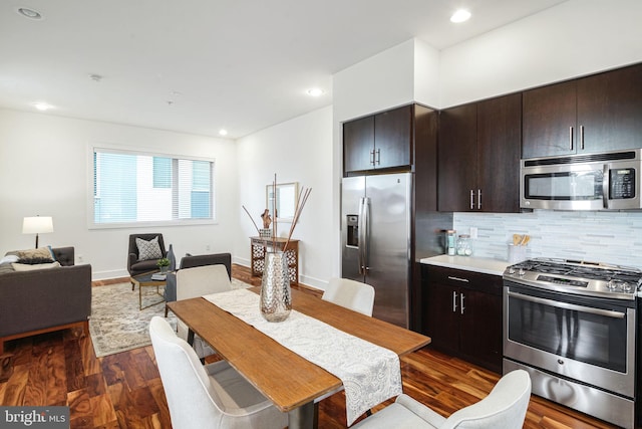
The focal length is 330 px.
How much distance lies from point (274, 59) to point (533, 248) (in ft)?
10.4

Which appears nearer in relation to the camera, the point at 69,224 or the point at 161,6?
the point at 161,6

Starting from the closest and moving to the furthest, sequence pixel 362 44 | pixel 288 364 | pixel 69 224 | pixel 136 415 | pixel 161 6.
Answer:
1. pixel 288 364
2. pixel 136 415
3. pixel 161 6
4. pixel 362 44
5. pixel 69 224

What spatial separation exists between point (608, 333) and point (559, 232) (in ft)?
3.09

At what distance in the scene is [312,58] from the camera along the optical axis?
353 cm

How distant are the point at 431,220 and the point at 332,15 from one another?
2046 millimetres

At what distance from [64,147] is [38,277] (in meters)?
3.66

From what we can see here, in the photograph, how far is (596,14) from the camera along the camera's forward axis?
240cm

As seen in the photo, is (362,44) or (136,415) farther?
(362,44)

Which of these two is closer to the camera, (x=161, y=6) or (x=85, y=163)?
(x=161, y=6)

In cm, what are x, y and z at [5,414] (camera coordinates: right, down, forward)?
(-204, 129, 214)

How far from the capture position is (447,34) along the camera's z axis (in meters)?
3.04

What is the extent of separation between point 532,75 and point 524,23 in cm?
46

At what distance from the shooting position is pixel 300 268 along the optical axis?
5848 mm

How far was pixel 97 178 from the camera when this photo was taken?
6.13 meters

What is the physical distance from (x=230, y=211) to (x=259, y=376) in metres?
6.88

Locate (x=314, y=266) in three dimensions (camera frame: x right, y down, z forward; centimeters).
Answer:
(-11, 87, 554)

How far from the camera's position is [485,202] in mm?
2998

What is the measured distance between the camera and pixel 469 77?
312 centimetres

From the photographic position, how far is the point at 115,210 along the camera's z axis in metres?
6.32

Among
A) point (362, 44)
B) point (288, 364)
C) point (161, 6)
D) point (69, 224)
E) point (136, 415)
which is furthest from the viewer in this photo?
point (69, 224)

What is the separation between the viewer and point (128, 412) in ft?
7.34

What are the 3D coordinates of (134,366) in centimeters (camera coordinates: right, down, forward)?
(-163, 133, 290)
